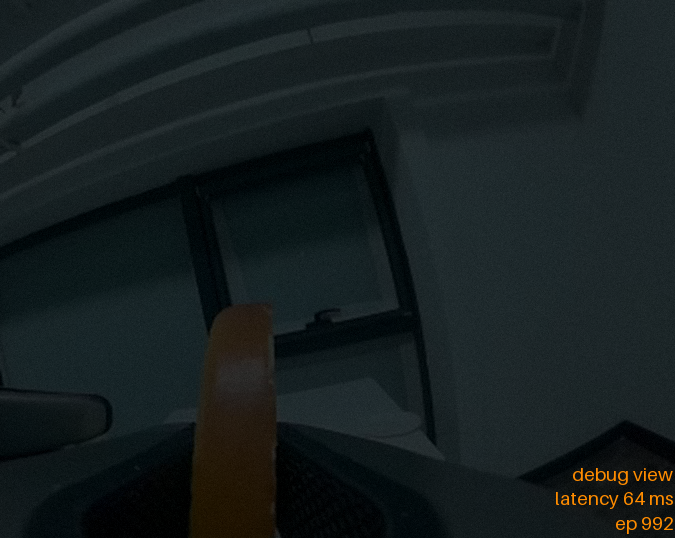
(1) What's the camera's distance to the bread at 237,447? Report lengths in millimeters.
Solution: 72mm or so.
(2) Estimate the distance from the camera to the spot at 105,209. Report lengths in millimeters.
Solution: Roughly 1238mm.
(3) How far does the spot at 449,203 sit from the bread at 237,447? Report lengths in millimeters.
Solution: I'd say 1222mm.
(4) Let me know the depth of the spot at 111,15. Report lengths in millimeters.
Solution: Maybe 535mm.
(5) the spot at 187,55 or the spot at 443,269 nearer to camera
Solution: The nearer one is the spot at 187,55.
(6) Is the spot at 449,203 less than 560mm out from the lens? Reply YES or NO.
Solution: NO.
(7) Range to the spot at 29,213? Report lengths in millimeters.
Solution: It's roughly 942mm from the lens.
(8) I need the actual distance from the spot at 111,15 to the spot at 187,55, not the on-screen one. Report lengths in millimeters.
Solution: approx 282mm
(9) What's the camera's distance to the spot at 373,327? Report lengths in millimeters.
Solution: 1388mm.
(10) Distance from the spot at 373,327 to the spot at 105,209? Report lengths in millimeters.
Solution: They're about 1470mm apart.
